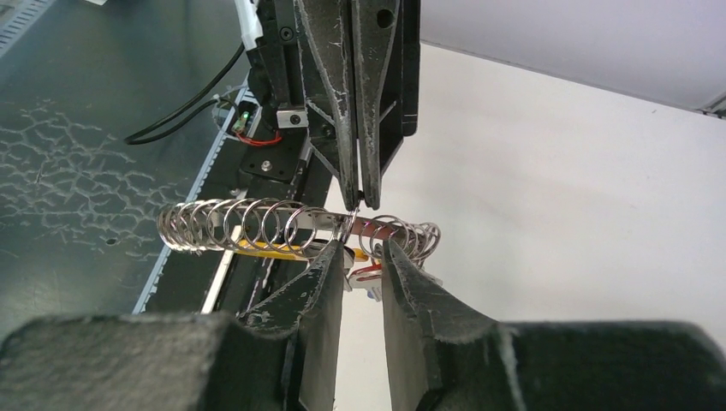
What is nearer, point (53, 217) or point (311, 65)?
point (311, 65)

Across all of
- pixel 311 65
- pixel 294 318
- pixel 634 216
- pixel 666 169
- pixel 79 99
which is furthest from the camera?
pixel 666 169

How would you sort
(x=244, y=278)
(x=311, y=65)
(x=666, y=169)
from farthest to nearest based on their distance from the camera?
(x=666, y=169) → (x=244, y=278) → (x=311, y=65)

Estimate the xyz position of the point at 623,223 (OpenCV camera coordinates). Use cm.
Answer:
(38.0, 2.6, 53.9)

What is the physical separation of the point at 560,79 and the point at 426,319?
2.381 ft

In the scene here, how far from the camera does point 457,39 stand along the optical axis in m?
0.709

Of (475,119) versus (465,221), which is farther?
(475,119)

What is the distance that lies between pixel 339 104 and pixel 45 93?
572 mm

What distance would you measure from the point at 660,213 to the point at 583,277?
18.9 centimetres

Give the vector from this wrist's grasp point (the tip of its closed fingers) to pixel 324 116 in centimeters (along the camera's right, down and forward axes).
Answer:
(-2.0, -6.3, 4.2)

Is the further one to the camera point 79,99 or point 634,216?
point 634,216

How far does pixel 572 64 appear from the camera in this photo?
0.708 metres

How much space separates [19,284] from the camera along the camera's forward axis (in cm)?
39.5

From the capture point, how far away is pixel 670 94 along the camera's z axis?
0.721 m

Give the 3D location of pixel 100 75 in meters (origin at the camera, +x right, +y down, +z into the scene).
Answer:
(-0.388, -0.190, 0.531)

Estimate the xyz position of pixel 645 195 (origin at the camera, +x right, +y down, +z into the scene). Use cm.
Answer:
(43.4, -1.6, 56.7)

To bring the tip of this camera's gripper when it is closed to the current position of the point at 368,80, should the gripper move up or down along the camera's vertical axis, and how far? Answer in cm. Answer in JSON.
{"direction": "up", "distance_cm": 6.9}

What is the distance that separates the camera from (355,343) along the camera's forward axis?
418 mm

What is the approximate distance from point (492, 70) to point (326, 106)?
1.816 ft

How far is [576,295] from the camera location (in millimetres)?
479

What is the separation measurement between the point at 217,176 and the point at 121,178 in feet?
0.389

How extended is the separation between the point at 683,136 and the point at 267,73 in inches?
27.74

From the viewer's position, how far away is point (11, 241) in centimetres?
41.5

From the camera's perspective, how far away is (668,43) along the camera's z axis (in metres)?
0.637

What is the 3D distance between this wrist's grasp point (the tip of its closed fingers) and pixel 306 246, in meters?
0.026

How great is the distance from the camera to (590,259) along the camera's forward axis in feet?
1.659

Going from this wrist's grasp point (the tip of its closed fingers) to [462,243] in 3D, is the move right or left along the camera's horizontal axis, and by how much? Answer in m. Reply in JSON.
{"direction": "right", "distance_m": 0.131}
